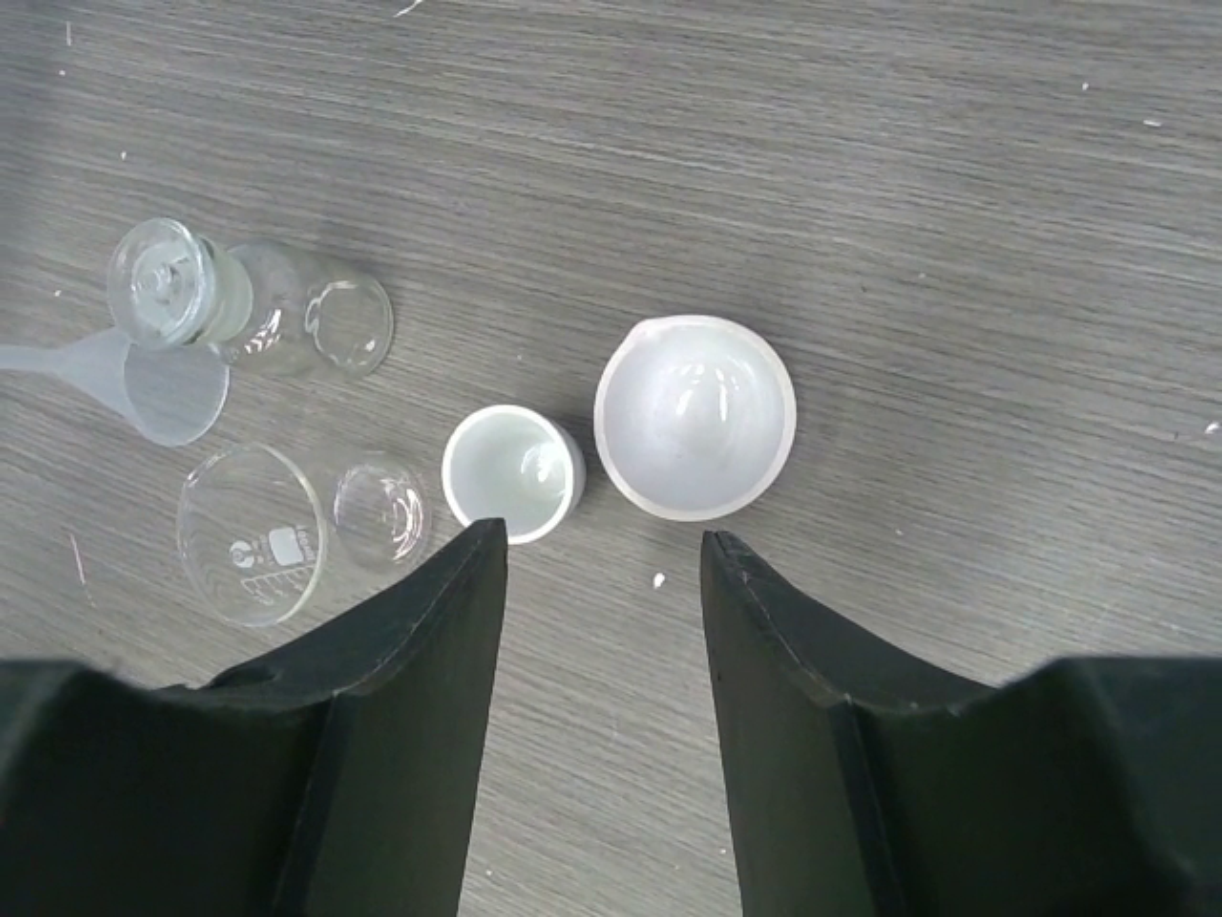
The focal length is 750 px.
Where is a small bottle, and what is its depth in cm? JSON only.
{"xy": [281, 310], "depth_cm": 24.1}
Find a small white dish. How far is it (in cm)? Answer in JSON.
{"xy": [694, 405], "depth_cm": 24.8}
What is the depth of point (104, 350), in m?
0.339
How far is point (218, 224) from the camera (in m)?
0.319
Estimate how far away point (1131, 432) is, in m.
0.220
